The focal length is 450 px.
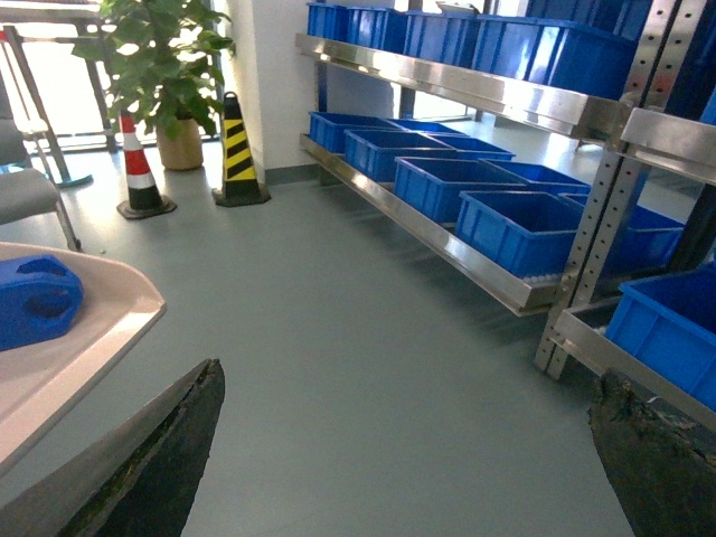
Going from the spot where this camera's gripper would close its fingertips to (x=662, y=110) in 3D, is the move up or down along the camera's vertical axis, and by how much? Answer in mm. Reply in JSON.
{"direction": "up", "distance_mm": 415}

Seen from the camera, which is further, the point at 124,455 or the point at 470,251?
the point at 470,251

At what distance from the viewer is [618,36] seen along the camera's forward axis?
116.0cm

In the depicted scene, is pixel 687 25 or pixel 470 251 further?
pixel 470 251

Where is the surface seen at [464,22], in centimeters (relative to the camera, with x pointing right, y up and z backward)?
(31.9, 82.4, -145.4)

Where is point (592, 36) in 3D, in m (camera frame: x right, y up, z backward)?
(0.575, 0.611, -1.139)

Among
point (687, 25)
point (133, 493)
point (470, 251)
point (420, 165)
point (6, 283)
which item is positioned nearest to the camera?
point (133, 493)

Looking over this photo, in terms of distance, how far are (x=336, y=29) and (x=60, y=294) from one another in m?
2.263

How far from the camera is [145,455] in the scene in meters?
0.072

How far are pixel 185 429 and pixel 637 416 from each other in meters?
0.085

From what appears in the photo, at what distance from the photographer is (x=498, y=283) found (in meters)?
1.476

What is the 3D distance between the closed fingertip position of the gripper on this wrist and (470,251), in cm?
152.0

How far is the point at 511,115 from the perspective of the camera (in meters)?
1.271

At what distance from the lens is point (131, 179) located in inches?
99.06

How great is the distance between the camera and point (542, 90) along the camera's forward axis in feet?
3.836

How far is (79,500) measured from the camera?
0.204 feet

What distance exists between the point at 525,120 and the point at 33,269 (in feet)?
4.002

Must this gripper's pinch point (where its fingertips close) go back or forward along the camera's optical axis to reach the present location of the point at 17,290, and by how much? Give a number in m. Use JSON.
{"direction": "forward", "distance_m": 0.175}

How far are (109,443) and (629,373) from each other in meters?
1.283

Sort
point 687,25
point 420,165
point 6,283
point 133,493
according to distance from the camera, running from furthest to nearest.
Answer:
1. point 420,165
2. point 687,25
3. point 6,283
4. point 133,493

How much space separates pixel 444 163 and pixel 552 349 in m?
0.981

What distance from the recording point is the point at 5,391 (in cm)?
26.0

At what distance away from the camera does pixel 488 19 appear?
134.4 cm

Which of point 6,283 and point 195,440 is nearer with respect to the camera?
point 195,440

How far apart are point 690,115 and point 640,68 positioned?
0.179 m

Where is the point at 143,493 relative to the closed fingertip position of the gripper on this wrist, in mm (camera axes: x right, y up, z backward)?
(-45, -13, 29)

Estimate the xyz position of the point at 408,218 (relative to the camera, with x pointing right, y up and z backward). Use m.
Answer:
(0.178, 0.241, -1.899)
